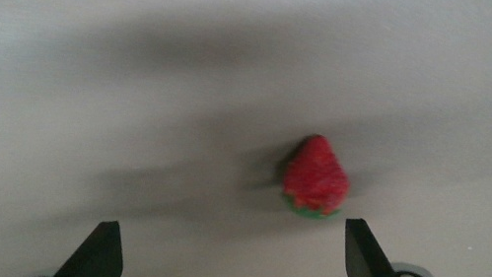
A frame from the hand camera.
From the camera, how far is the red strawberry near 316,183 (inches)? 6.9 in
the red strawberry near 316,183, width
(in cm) 3.0 cm
